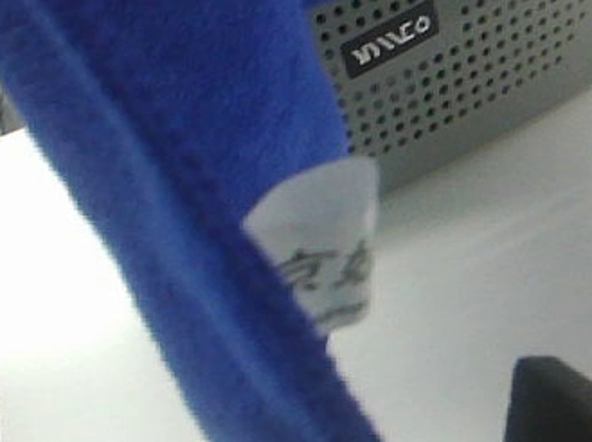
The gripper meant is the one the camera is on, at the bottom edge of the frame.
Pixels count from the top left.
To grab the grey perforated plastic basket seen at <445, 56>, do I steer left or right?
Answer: Right
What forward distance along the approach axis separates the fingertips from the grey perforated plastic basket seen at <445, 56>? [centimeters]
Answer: Approximately 38.7 centimeters
